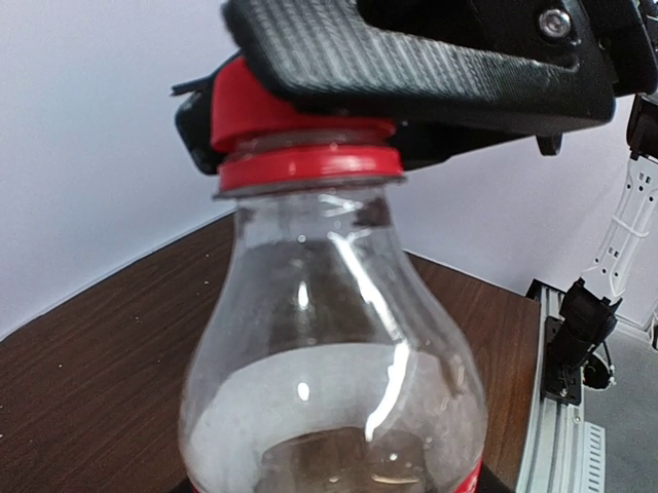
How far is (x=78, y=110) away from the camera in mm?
410

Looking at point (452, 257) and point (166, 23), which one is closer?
point (166, 23)

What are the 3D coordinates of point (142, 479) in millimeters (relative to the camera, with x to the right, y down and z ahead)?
(-203, 230, 268)

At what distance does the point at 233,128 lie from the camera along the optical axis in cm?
4.5

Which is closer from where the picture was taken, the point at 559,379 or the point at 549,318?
the point at 559,379

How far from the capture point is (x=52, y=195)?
0.417 meters

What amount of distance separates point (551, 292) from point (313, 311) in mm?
752

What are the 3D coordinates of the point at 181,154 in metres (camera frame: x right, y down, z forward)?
(-0.317, -0.208, 0.632)

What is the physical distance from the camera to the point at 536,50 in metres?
0.054

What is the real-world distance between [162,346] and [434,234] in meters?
0.571

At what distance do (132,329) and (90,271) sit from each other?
17.9 cm

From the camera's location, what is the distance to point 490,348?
492 mm

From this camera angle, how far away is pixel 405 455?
49mm

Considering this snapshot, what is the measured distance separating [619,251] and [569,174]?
0.270m

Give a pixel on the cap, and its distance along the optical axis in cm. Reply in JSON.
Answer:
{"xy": [257, 108], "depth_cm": 4.3}

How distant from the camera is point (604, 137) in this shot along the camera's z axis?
1.581ft

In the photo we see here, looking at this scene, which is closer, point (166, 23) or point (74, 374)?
point (74, 374)

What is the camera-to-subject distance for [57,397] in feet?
1.036
